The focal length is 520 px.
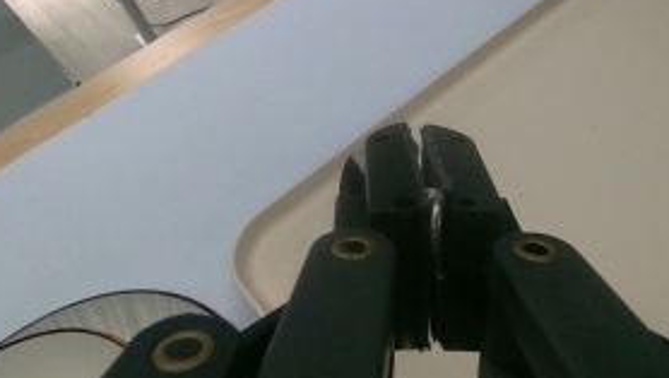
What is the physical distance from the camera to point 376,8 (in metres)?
0.422

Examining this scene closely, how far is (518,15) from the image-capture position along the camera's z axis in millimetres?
342

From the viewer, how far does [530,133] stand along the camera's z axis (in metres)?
0.285

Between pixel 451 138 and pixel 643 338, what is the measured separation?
6.8cm

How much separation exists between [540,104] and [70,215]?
1.010ft

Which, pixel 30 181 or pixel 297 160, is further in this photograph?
pixel 30 181

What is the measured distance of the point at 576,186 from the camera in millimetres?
254

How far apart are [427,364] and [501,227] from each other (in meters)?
0.153

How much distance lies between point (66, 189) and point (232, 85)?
0.137 meters

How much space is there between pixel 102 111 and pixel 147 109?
0.044 m

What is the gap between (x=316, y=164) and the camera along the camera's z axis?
1.063 ft

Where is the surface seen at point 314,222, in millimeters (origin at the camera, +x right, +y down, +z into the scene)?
(-11, 18, 290)

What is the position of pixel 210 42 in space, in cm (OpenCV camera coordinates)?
(-10.6, -12.7, 46.0)

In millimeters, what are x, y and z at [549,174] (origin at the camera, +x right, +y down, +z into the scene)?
(113, -8, 264)

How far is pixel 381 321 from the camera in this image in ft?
0.209

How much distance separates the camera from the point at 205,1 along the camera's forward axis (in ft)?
6.746

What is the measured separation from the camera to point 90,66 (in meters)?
1.924

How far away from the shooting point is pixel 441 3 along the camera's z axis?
1.317 ft

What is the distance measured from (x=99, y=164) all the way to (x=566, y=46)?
33.1 cm

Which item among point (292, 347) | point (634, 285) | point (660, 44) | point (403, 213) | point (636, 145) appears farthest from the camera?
point (660, 44)

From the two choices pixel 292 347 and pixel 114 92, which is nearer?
pixel 292 347

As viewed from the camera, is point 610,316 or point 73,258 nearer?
point 610,316

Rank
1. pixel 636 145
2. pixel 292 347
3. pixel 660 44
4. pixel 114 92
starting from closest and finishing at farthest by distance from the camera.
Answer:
1. pixel 292 347
2. pixel 636 145
3. pixel 660 44
4. pixel 114 92
